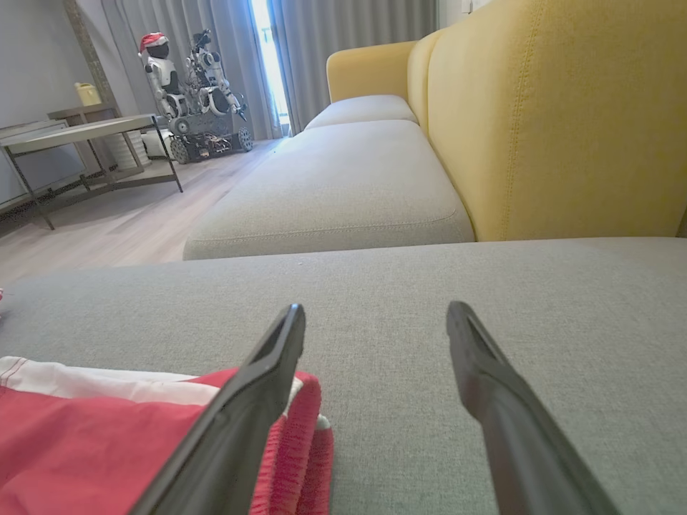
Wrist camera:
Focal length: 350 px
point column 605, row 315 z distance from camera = 272 millimetres
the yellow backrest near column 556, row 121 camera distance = 468 millimetres
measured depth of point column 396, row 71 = 2589 millimetres
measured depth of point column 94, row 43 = 3152 millimetres
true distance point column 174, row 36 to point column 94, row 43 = 671 millimetres
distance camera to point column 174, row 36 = 3491 millimetres
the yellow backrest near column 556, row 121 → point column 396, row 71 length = 2408 millimetres
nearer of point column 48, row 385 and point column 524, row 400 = point column 524, row 400
